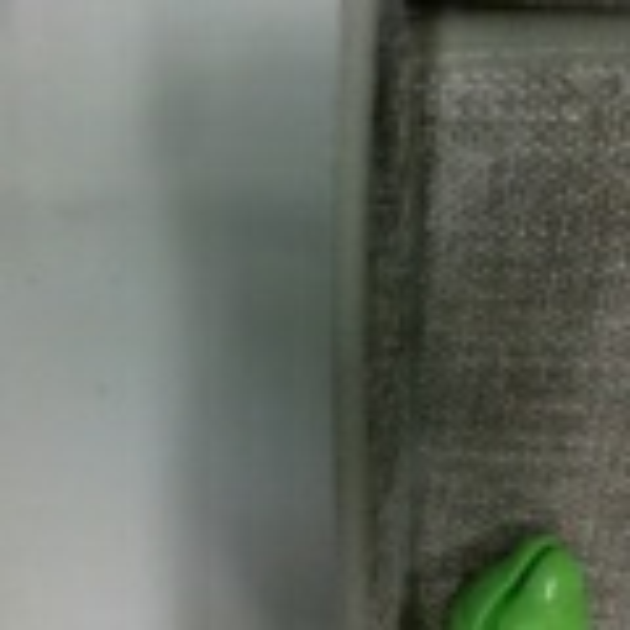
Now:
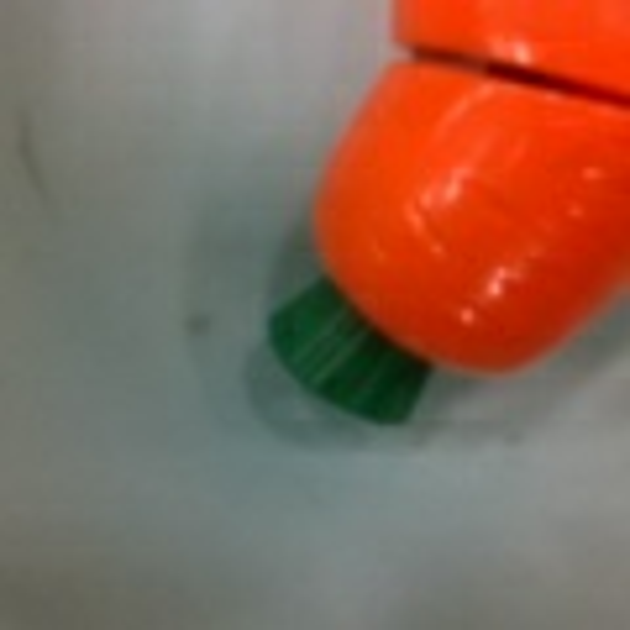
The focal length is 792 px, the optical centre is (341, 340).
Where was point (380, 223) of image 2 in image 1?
out of view
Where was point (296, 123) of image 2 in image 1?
out of view
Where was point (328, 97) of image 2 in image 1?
out of view
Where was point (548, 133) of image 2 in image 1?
out of view
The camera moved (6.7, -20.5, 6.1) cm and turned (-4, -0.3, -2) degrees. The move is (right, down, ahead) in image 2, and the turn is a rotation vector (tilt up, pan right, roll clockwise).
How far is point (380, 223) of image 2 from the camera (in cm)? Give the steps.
Match in image 1: out of view, so can't triangulate
Depth by eye ≈ 7.9 cm
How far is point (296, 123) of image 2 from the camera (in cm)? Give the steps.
Match in image 1: out of view, so can't triangulate
Depth by eye ≈ 10.3 cm
